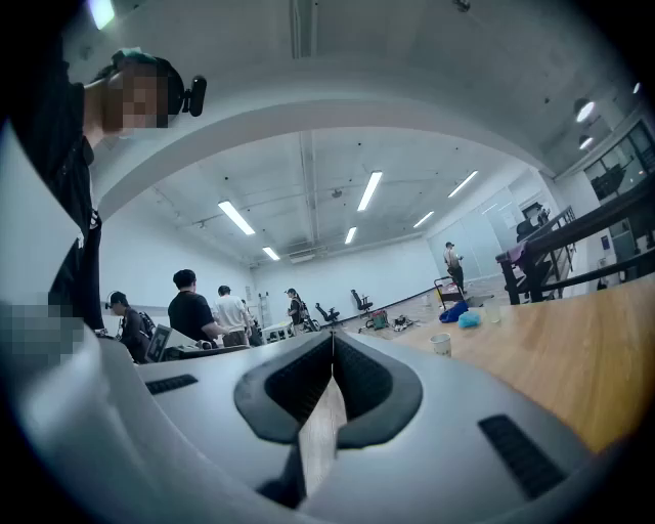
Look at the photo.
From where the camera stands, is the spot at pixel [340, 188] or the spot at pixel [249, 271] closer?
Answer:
the spot at pixel [340, 188]
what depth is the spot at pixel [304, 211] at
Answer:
4.07 m
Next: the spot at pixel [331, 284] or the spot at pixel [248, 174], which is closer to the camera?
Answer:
the spot at pixel [248, 174]
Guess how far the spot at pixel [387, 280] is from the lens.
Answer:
6.33 m
